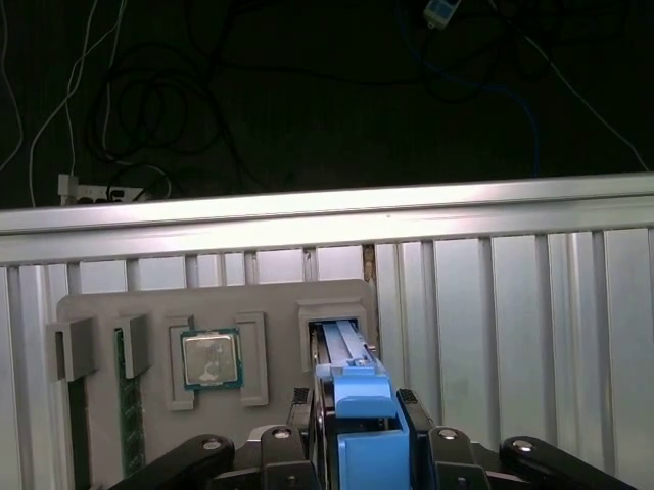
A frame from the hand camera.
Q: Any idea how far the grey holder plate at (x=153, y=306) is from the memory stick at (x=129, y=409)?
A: 6.5 cm
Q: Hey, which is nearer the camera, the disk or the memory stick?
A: the disk
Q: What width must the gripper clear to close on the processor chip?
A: 3.7 cm
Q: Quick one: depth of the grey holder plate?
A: 26.2 cm
